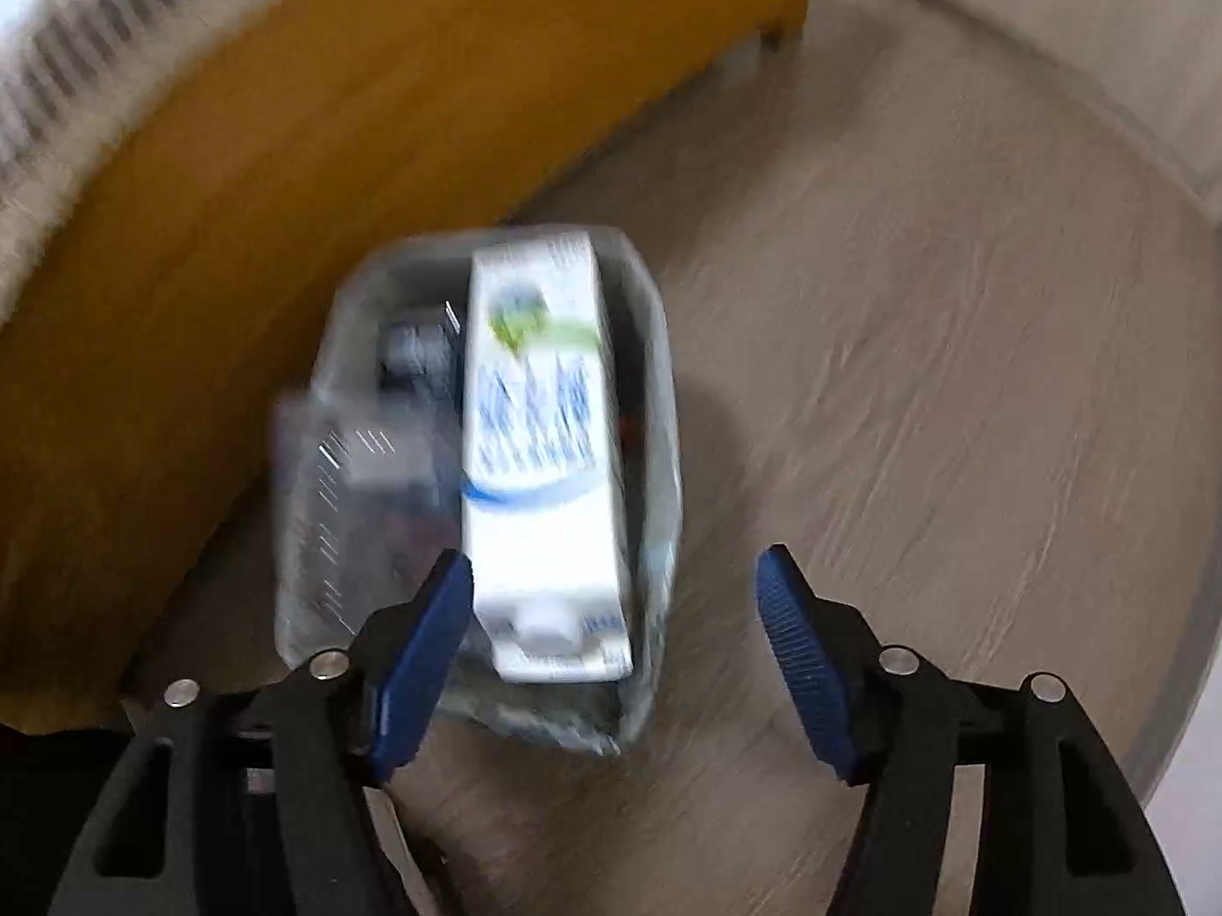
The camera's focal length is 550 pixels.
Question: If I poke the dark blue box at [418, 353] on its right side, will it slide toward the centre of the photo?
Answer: no

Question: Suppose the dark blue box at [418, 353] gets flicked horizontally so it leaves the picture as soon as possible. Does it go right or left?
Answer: left

